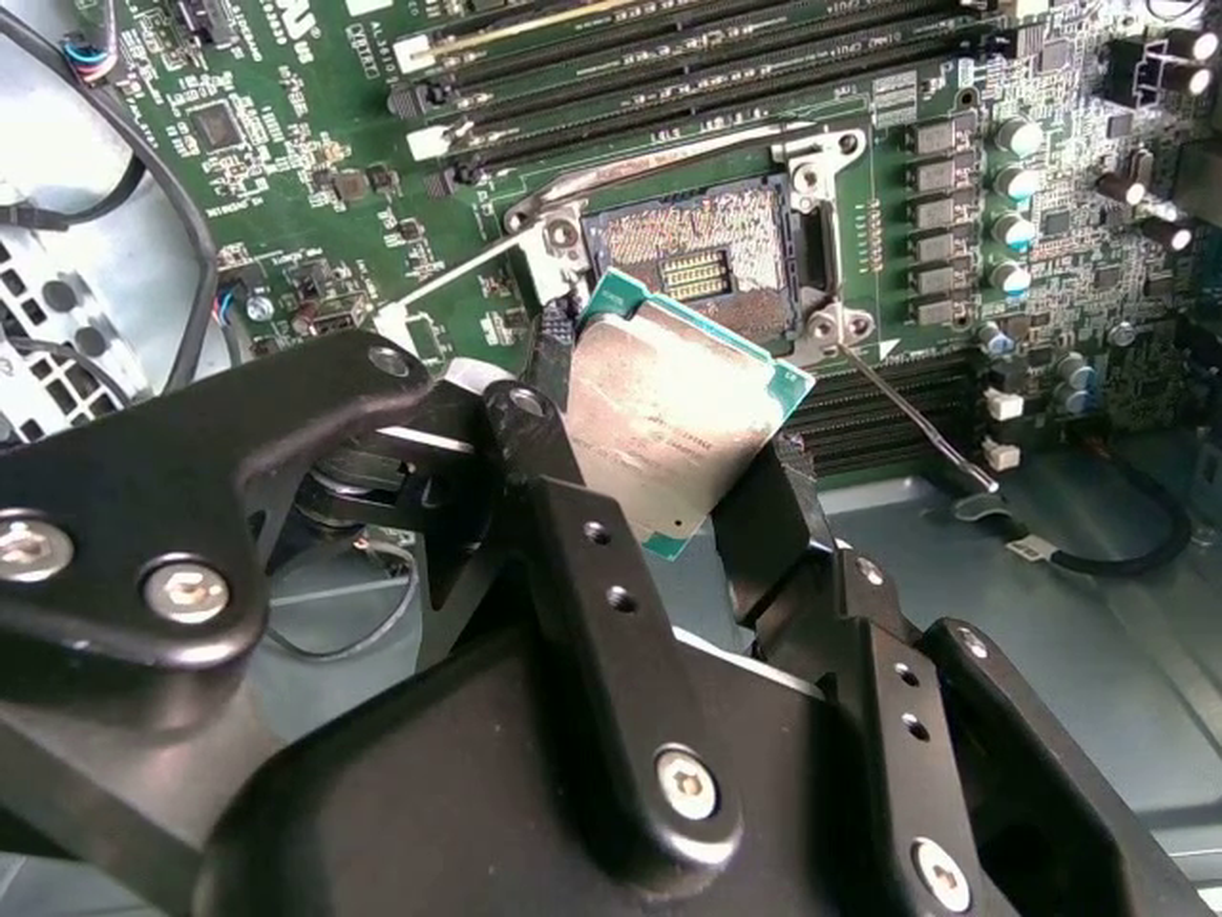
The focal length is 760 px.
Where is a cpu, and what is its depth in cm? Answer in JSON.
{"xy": [669, 405], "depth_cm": 14.3}
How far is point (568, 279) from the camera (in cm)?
22.4
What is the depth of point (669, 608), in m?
0.249
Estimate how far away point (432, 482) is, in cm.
11.3
